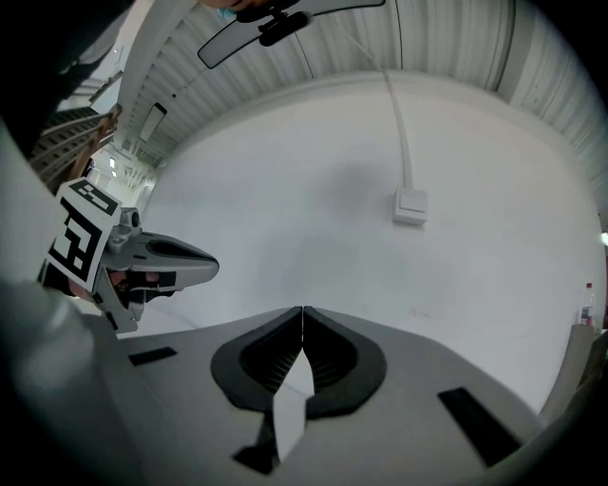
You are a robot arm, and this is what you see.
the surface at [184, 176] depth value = 97.6 centimetres
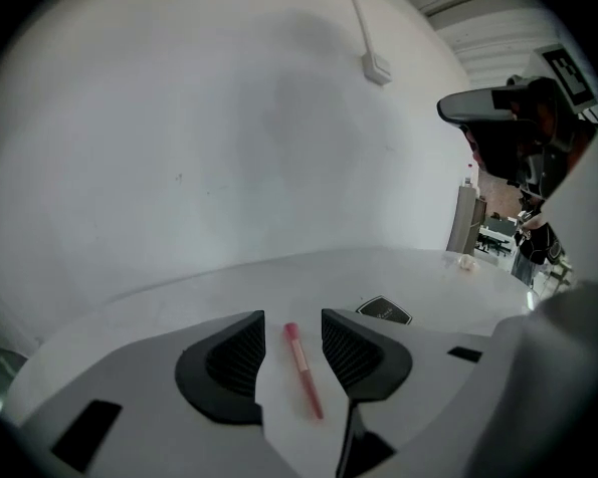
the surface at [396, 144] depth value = 41.4 centimetres
